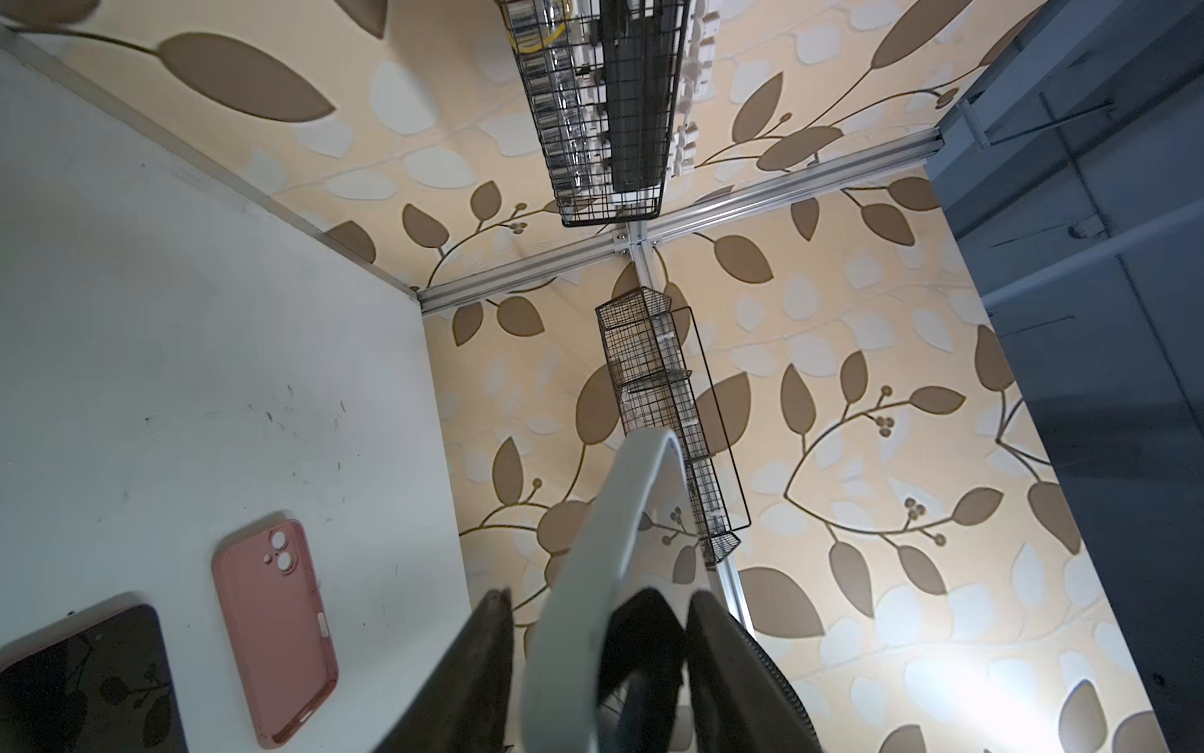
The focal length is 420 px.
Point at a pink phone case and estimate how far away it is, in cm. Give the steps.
Pixel: (269, 600)
Edge pixels: (232, 646), (326, 622)
Size in pixels = sqrt((326 - 232)^2 + (646 - 622)^2) = 97 px
Physical size: about 7.8 cm
Distance = focal length * physical size / size in pixels = 420 * 7.8 / 97 = 33.8 cm
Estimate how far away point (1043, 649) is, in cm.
61.6
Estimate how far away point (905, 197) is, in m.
0.746
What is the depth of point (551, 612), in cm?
7.0
